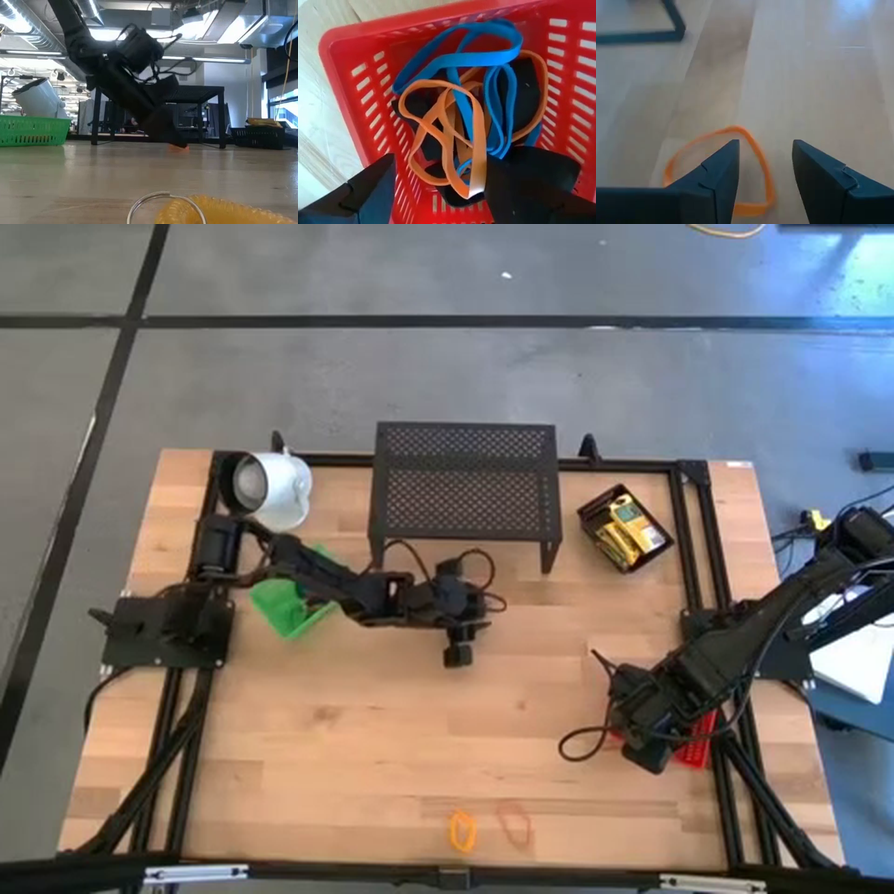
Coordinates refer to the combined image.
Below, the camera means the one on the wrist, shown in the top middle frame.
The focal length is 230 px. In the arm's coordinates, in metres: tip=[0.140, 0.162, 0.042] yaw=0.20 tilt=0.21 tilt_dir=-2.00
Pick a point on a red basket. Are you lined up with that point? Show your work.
Red basket: at (354, 77)
Spot straight below the gripper: (443, 139)
Gap right in the picture ≈ -0.042 m
Gap up in the picture ≈ 0.037 m
Picture right, in the arm's axes = (cos(yaw), sin(yaw)) = (cos(0.20), sin(0.20)) = (0.980, 0.199)
Picture up, in the arm's axes = (-sin(yaw), cos(yaw)) = (-0.199, 0.980)
Move = gap right × picture right + gap up × picture up = -0.042 × (0.980, 0.199) + 0.037 × (-0.199, 0.980) = (-0.049, 0.028) m
Target = tip + move = (0.140, 0.162) + (-0.049, 0.028) = (0.091, 0.190) m
Distance to move = √((-0.049)² + 0.028²) = 0.056 m
Lined up (within 0.02 m)? 0.056 ≥ 0.02, so no
